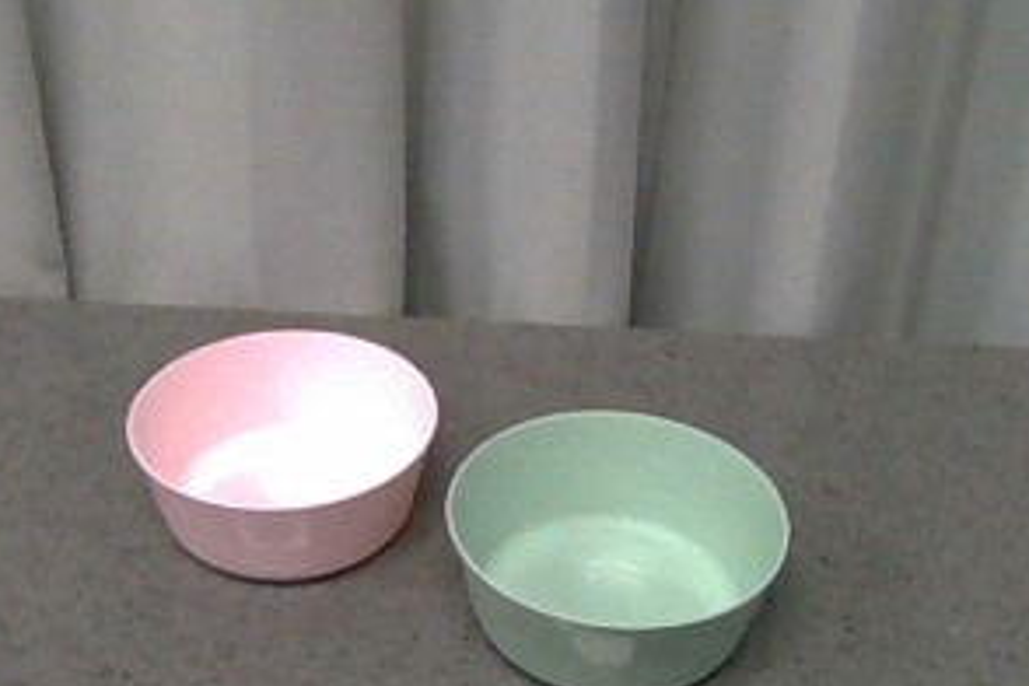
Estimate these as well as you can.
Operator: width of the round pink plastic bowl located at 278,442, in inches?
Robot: 4.5 in
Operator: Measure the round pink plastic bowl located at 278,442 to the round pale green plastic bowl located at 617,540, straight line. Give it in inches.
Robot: 6.0 in
